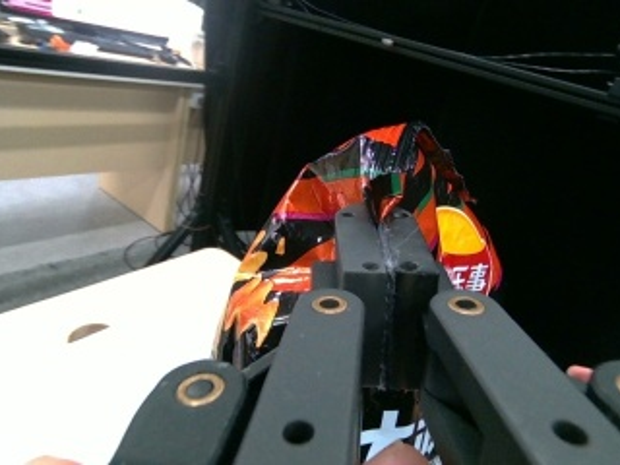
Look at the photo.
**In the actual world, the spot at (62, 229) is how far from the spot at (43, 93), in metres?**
around 0.66 m

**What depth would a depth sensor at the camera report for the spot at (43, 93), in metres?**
around 1.34 m

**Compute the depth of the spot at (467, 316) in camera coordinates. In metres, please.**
around 0.07 m

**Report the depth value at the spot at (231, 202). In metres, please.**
around 1.61 m

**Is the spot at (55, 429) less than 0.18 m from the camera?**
no

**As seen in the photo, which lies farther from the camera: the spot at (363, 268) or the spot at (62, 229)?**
the spot at (62, 229)

